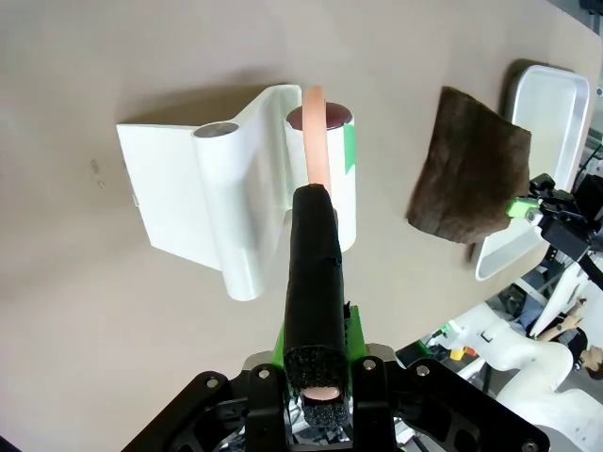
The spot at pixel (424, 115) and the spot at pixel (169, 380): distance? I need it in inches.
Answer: ~16.2 in
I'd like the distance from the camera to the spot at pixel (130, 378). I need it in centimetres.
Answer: ~32.7 cm
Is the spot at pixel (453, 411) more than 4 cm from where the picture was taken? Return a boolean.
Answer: True
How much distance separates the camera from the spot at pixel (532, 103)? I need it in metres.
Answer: ~0.408 m
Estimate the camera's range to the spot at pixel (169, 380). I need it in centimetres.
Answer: ~35.6 cm
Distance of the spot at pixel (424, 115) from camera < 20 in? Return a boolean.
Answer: True
